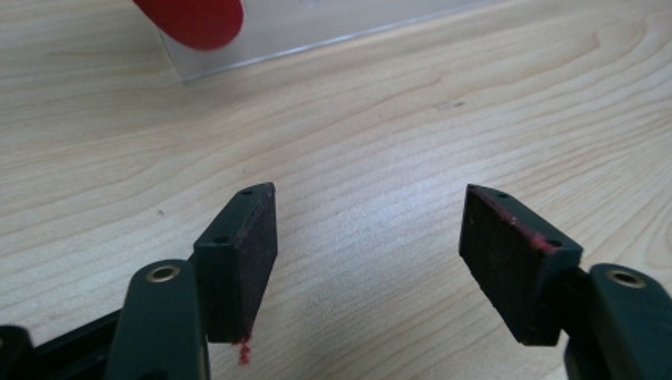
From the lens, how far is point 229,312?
0.074 metres

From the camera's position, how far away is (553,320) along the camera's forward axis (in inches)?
2.90
